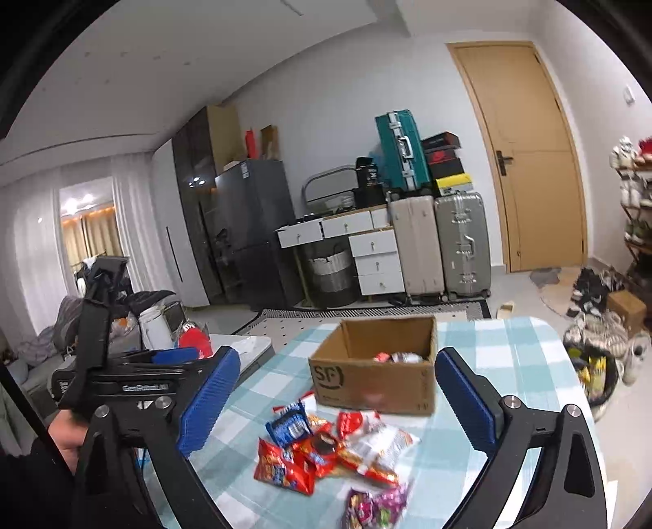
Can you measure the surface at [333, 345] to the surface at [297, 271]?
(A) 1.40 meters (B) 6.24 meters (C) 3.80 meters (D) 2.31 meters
(D) 2.31 meters
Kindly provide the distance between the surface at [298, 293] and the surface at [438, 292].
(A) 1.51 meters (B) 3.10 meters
(A) 1.51 meters
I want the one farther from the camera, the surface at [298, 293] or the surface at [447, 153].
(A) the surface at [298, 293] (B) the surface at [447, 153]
(A) the surface at [298, 293]
